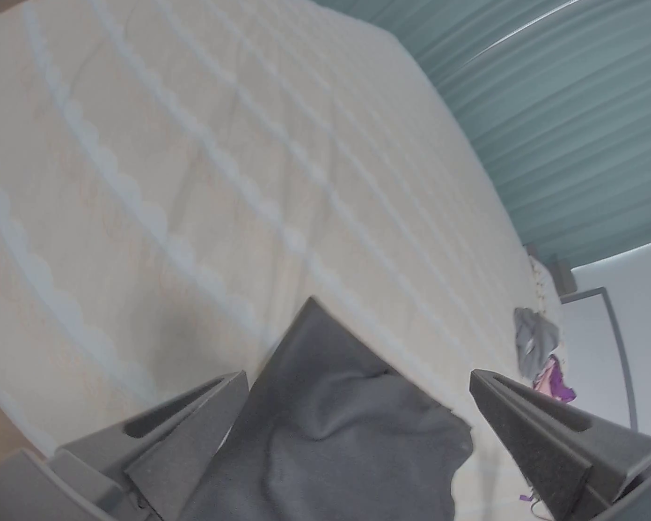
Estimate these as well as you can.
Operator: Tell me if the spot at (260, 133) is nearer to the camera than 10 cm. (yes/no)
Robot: No.
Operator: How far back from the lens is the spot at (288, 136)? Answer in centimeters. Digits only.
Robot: 24.1
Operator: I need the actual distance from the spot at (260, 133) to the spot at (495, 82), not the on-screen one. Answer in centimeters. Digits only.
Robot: 149.9
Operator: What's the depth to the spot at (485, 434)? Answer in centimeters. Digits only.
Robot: 32.0
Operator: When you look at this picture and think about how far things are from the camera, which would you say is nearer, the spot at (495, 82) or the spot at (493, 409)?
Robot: spot at (493, 409)
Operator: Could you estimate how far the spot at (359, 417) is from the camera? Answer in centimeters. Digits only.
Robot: 17.7
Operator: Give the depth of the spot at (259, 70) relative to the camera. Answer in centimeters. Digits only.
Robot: 24.4
